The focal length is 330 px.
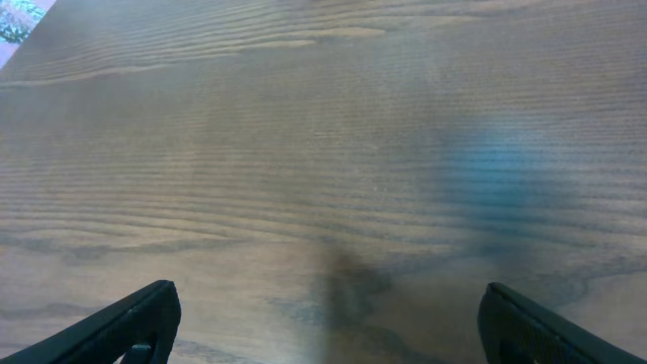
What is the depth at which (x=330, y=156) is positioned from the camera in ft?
0.75

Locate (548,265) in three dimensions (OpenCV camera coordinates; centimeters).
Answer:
(11.1, 4.1, 16.2)

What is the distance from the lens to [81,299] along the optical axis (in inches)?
8.97

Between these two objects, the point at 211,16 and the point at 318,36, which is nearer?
the point at 318,36

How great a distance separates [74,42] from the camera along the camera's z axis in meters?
0.42

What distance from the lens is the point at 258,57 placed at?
30.2 centimetres

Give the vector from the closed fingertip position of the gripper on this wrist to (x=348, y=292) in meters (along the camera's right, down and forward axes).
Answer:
(0.013, 0.027, 0.087)

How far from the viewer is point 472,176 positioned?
194mm

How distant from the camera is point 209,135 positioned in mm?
270

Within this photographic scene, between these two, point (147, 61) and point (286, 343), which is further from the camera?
point (147, 61)

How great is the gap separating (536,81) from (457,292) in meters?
0.15

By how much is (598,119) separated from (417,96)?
0.350ft

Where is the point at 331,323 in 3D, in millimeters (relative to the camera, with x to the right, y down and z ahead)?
(3, 76, 177)

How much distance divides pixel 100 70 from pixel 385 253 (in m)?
0.38

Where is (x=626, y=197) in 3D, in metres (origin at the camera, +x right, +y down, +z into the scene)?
(0.154, 0.008, 0.167)

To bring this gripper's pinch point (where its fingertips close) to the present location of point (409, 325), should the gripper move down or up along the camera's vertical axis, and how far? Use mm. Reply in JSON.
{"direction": "down", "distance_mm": 39}

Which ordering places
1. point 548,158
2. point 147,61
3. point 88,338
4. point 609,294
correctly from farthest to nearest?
1. point 147,61
2. point 548,158
3. point 609,294
4. point 88,338

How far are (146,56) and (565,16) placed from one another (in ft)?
1.28

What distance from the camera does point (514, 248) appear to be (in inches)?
6.68

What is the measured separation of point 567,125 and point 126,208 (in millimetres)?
312

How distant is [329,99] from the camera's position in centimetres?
25.3

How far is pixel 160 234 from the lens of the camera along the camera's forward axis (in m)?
0.24

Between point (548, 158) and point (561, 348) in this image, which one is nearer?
point (561, 348)

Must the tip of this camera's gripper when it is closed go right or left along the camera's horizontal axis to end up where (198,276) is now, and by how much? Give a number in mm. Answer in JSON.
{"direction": "left", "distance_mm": 82}

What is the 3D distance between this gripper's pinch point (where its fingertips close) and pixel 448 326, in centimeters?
9.8

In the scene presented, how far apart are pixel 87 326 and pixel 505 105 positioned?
0.23 metres

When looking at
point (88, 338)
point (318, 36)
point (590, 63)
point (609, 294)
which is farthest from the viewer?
point (318, 36)
